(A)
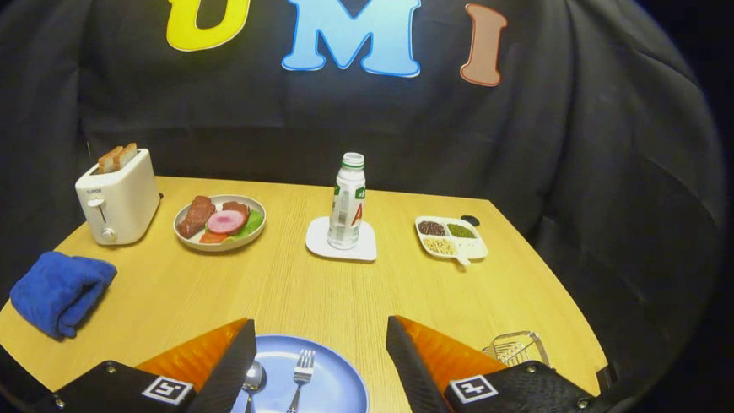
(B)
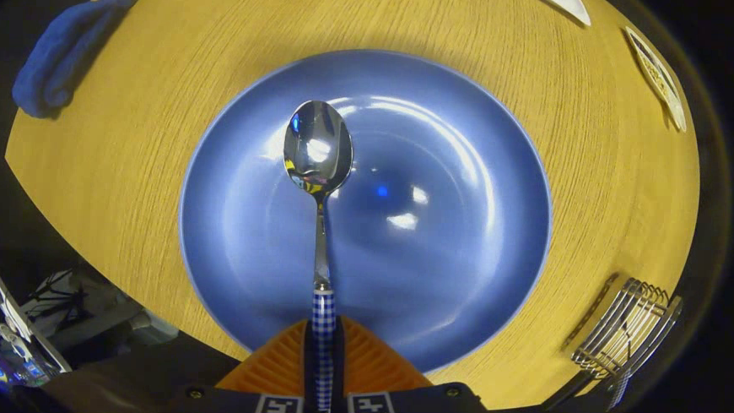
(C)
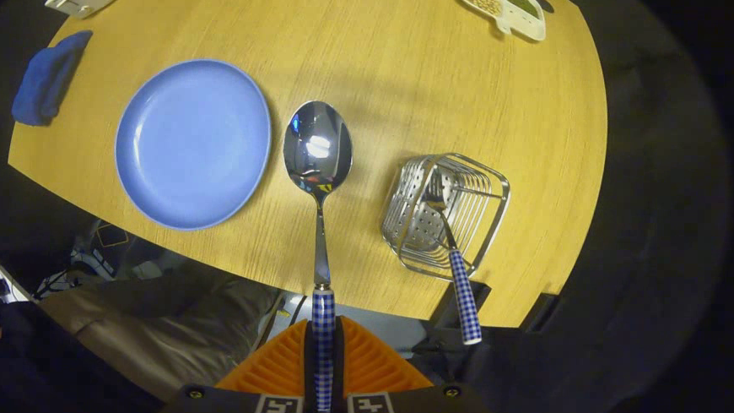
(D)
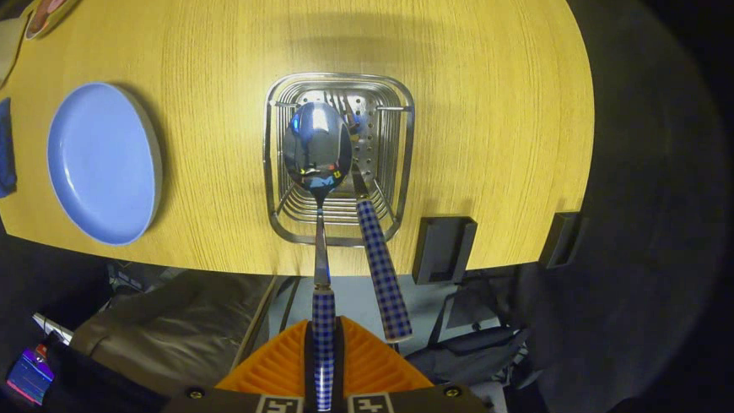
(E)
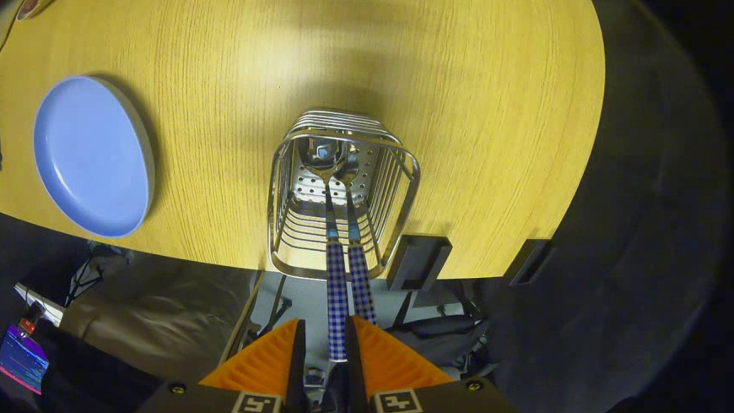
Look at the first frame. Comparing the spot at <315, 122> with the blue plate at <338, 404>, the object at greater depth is the spot at <315, 122>.
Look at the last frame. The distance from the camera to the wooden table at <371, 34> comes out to 18.4 cm.
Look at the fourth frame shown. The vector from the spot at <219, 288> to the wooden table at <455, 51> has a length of 57.7 cm.
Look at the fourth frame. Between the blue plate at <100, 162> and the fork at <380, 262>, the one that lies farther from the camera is the blue plate.
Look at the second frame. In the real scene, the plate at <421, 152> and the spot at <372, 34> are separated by 10.2 cm, point to point.
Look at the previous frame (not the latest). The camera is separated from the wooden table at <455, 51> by 20.9 cm.
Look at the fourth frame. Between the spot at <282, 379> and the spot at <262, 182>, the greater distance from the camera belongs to the spot at <262, 182>.
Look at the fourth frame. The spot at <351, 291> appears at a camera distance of 107.1 cm.
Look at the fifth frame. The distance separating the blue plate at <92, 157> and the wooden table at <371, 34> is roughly 32.7 cm.
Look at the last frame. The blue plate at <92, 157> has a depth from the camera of 19.0 cm.
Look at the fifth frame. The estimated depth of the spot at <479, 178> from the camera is 26.6 cm.
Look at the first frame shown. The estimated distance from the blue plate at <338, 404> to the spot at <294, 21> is 88.2 cm.
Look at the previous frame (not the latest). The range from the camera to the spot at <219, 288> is 47.1 cm.
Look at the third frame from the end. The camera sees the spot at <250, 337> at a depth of 42.9 cm.
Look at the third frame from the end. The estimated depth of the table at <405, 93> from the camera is 28.9 cm.
